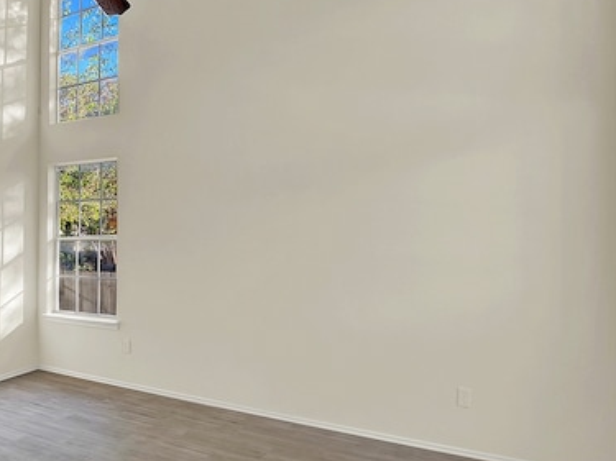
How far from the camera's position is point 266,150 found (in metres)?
3.35

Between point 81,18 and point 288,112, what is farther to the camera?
point 81,18

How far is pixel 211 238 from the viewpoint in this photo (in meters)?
3.48

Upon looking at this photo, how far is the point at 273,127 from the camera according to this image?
10.9 feet

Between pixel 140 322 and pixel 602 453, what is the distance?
10.5 ft

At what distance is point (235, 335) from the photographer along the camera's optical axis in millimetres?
3429

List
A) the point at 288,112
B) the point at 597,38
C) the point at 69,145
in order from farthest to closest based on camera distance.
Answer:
the point at 69,145
the point at 288,112
the point at 597,38

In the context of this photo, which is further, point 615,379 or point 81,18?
point 81,18

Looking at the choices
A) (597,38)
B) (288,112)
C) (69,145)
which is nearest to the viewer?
(597,38)

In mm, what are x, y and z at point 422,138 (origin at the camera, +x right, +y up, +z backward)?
(710, 601, -3044)

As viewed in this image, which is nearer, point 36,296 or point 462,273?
point 462,273

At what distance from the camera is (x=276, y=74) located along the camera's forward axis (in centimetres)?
332

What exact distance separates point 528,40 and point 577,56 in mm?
271

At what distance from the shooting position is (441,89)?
3011 mm

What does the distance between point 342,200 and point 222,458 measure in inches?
72.6

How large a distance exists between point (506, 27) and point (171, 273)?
2902 millimetres

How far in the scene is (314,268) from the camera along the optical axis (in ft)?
10.7

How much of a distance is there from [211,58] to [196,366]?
8.29 ft

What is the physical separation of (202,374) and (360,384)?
1255 millimetres

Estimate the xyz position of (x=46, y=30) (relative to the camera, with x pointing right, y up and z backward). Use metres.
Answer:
(-2.67, 2.05, -4.05)

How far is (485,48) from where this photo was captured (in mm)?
2949

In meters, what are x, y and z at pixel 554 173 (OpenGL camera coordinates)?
(1.39, 0.34, -2.88)

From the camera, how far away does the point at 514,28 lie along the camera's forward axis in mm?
2908
